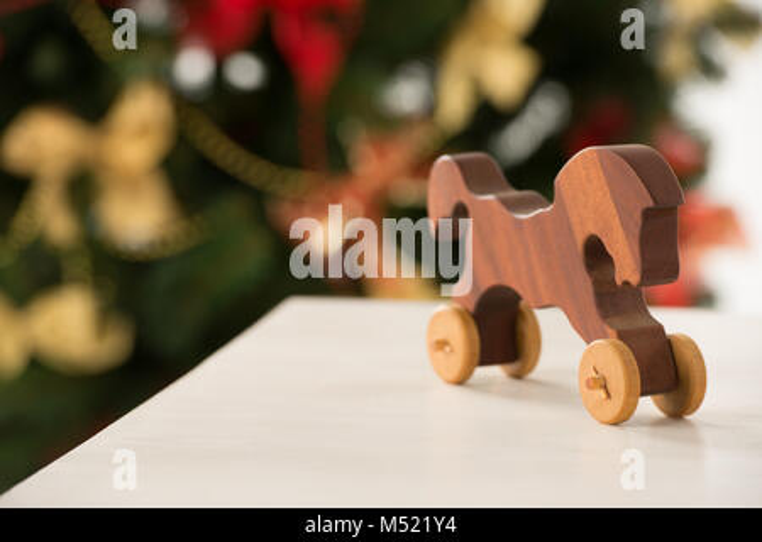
what depth is the wooden wheel @ x=608, y=381 at
Use cm.
72.1 cm
distance from camera to the wooden toy horse @ x=569, y=275? Use cm.
74.2 cm
From the camera's point of view, is the point at x=410, y=387 or the point at x=605, y=55 farther away?
the point at x=605, y=55
depth from camera for the point at x=182, y=442
Use cm.
69.3 cm
